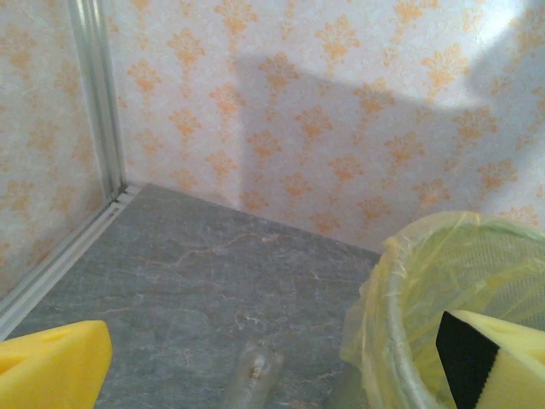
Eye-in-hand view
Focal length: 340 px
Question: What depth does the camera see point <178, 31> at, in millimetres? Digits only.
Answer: 485

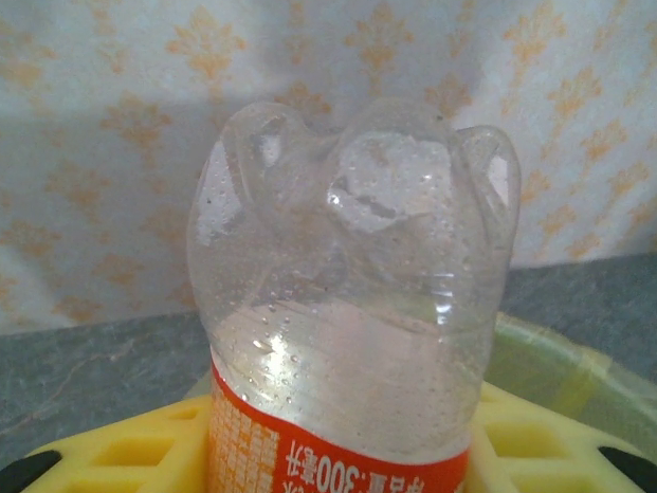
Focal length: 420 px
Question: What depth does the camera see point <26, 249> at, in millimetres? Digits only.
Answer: 435

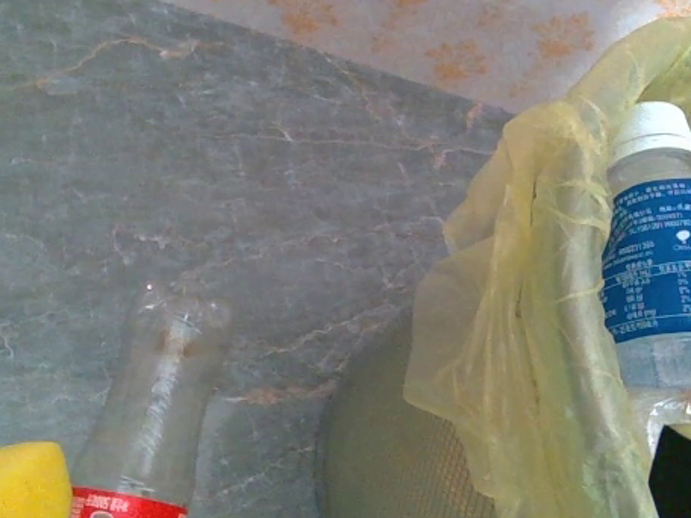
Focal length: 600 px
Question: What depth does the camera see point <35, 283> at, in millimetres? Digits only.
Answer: 366

